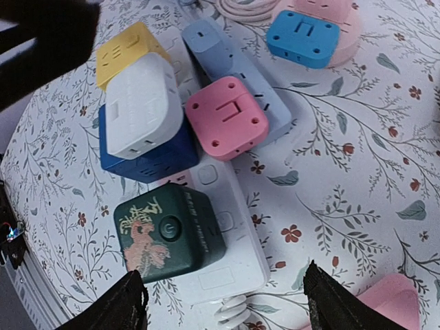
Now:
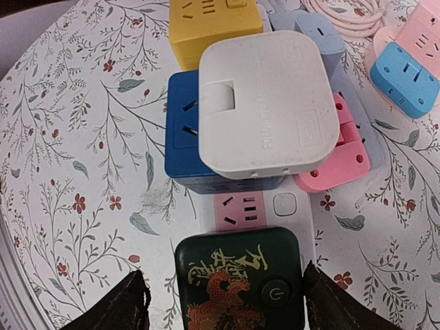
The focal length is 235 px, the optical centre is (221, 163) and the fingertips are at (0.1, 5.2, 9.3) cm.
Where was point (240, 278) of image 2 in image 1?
[147, 222]
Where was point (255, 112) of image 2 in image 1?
[127, 113]
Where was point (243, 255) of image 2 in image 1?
[146, 205]
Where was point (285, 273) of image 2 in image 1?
[173, 213]
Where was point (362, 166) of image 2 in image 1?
[259, 125]
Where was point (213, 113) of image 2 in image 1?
[110, 122]
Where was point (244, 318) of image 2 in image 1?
[156, 252]
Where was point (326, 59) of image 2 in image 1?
[204, 55]
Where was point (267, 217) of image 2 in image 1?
[196, 187]
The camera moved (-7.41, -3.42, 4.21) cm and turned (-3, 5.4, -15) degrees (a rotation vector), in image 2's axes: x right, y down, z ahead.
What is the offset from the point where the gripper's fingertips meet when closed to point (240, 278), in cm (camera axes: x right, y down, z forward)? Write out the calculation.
Match in image 1: (147, 222)
Lens distortion: large, but it has little effect on this depth
Without the rotation = (147, 222) rotated by (3, -5.4, 15) degrees = (111, 187)
Shift in x = 111 - 240 = -129 px
Pixels from centre = 111 - 221 = -110 px
Depth = (focal length * move right - pixels from centre * move ahead) / shift = (235 * (-7.41) - (-110) * 4.21) / (-129) = (-1741.35 - (-463.1)) / (-129) = -1278.25 / (-129) = 9.9 cm
Right of the camera ~ 0.9 cm
Down from the camera ~ 5.3 cm
From the fingertips = (right, down, depth) - fingertips = (0.9, 5.3, 9.9) - (0.1, 5.2, 9.3) = (0.8, 0.1, 0.6) cm
Would closing now pinch that exact spot? yes
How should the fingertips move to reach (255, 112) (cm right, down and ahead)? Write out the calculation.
Match in image 1: (127, 113)
Lens distortion: too large to triangulate
Depth by eye ~ 8.8 cm
Right of the camera = (x - centre x) * depth / focal length = (255 - 221) * 8.8 / 235 = 1.3 cm
Down from the camera = (y - centre y) * depth / focal length = (112 - 163) * 8.8 / 235 = -1.9 cm
From the fingertips = (right, down, depth) - fingertips = (1.3, -1.9, 8.8) - (0.1, 5.2, 9.3) = (1.2, -7.1, -0.5) cm
Would closing now pinch that exact spot? no
